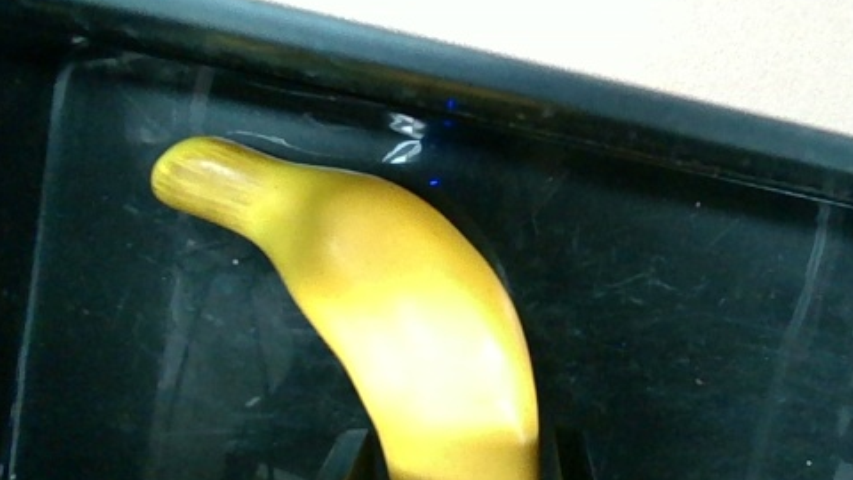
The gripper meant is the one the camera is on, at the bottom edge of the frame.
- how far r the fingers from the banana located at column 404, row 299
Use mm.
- The gap is 52 mm.
